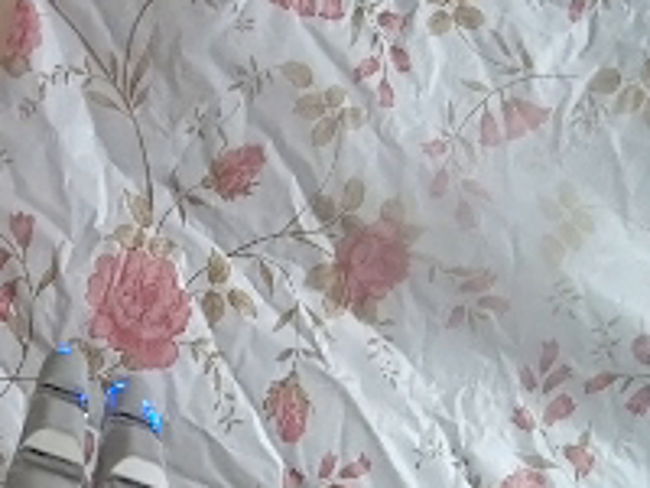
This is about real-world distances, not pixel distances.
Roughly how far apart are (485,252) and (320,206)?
0.412ft

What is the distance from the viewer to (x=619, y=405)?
62.6 centimetres

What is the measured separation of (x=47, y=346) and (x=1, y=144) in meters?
0.139

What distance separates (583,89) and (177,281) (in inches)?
13.11

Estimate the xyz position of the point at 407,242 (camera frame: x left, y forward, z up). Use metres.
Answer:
(-0.054, 0.584, -0.002)

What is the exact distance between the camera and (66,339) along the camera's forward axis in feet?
1.614

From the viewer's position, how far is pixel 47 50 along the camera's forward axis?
20.69 inches

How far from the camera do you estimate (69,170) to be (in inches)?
20.34

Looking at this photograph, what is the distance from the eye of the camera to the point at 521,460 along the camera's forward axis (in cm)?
59.4

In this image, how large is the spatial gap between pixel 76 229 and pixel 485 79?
323 mm

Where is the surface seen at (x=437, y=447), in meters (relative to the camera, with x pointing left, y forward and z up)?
(-0.078, 0.571, -0.141)

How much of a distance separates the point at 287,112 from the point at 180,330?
0.167 metres

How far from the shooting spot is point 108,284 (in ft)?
1.675

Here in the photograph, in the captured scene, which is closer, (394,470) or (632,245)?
(394,470)

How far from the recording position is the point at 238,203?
55.7 centimetres

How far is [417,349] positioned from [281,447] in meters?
0.127

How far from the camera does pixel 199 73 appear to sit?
554mm

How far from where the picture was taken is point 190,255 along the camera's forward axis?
542mm

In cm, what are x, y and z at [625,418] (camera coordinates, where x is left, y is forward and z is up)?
(-21.7, 62.8, -12.8)

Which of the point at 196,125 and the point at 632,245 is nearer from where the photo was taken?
the point at 196,125
